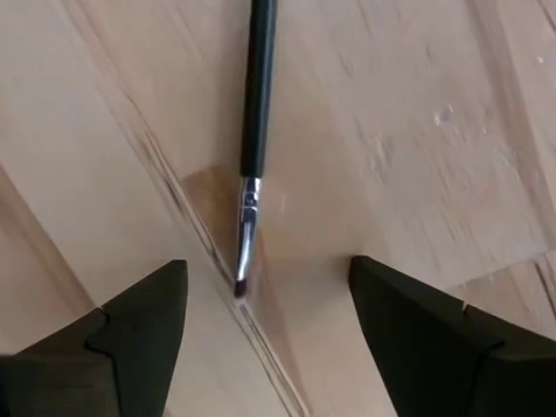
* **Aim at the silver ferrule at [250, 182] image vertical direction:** up
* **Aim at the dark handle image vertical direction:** up
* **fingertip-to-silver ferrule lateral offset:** 0.8 centimeters left
